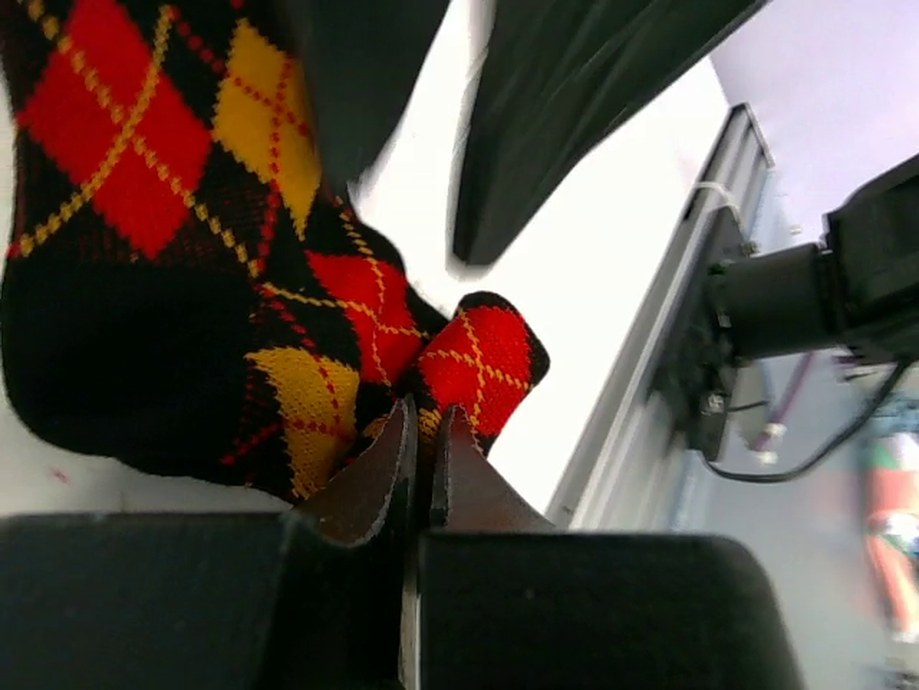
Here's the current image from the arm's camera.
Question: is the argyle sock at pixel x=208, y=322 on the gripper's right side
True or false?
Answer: False

